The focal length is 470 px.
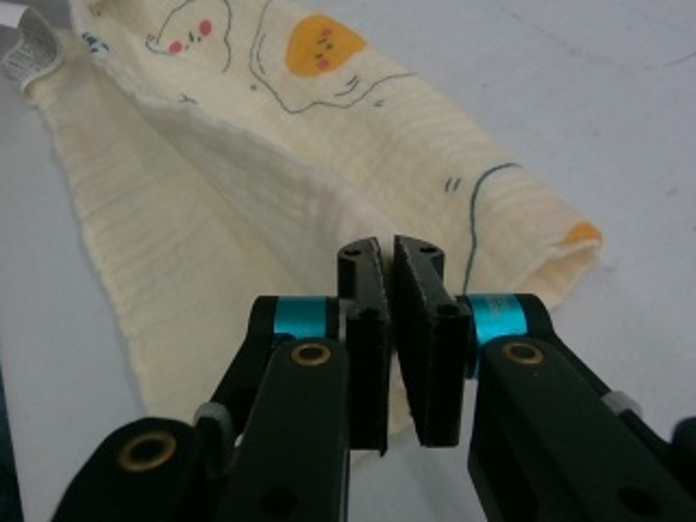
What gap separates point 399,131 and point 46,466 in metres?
0.16

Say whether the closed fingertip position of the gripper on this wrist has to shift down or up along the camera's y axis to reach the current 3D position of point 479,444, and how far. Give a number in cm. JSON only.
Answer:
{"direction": "down", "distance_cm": 2.2}

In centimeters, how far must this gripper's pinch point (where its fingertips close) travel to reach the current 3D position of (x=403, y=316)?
1.8

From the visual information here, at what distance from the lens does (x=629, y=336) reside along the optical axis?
0.14 meters

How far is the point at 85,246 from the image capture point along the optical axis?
0.628ft

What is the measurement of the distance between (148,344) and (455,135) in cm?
13.1

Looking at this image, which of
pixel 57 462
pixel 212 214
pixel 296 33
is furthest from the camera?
pixel 296 33

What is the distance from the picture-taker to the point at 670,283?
144 mm

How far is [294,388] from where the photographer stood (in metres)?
0.06

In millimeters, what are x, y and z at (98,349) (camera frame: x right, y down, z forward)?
(-88, 31, 164)

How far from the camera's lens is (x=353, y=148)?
18.7cm

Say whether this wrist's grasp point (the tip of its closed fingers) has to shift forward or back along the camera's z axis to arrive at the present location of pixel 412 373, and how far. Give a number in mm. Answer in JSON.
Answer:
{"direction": "back", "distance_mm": 24}

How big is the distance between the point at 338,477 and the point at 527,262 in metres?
0.10

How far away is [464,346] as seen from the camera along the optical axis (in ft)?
0.26

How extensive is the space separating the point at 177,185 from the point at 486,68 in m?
0.14

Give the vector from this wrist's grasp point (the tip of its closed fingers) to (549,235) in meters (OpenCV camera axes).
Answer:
(0.049, -0.013, 0.018)

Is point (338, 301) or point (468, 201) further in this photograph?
point (468, 201)

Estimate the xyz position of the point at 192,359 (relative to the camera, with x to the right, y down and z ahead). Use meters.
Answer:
(-0.052, 0.033, 0.156)

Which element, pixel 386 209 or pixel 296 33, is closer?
pixel 386 209

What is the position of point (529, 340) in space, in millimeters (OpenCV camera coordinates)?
(28, 12, 73)

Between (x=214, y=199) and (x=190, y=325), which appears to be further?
(x=214, y=199)

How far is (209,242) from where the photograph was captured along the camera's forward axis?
181 mm

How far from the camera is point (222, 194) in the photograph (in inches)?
7.38

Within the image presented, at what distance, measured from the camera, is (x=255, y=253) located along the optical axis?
175mm

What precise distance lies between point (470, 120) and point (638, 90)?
0.07 meters

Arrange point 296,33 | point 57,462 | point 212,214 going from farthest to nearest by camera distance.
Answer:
point 296,33 → point 212,214 → point 57,462

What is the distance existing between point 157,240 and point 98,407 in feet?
0.22
